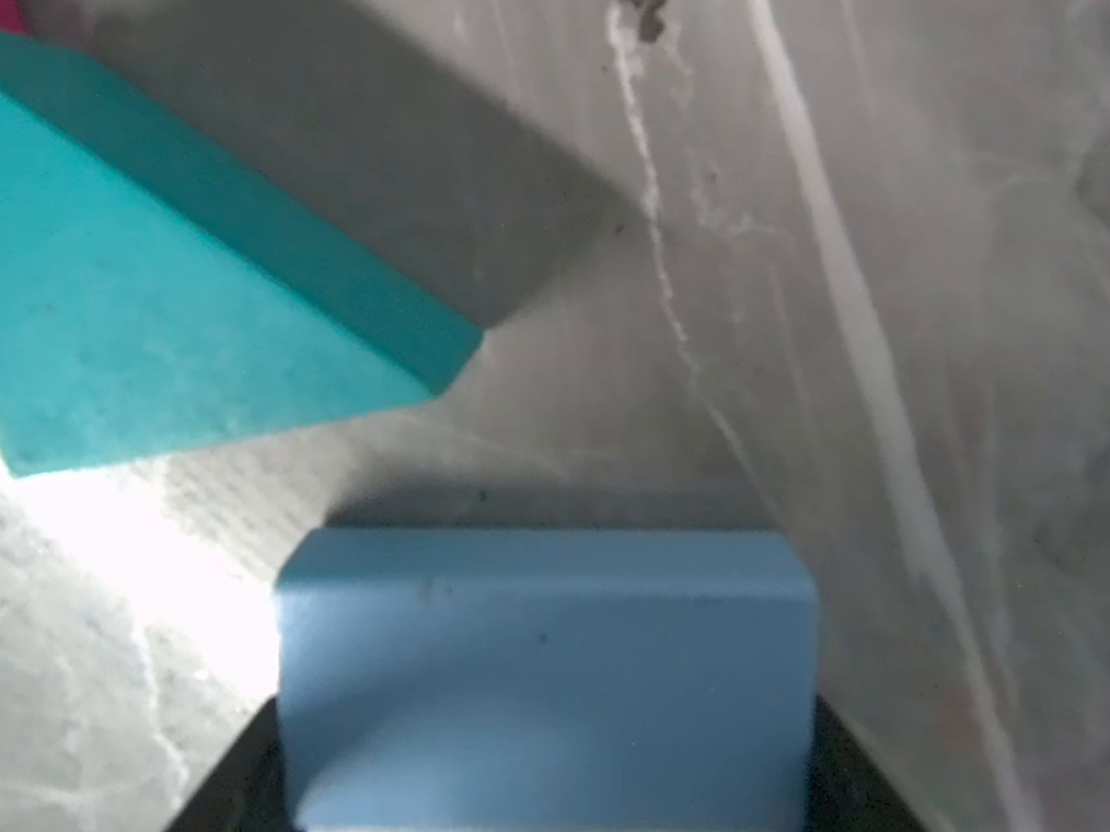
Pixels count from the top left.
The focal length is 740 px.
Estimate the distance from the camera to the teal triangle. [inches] About 2.6 inches.
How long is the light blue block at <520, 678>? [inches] Around 2.2 inches, longest side.
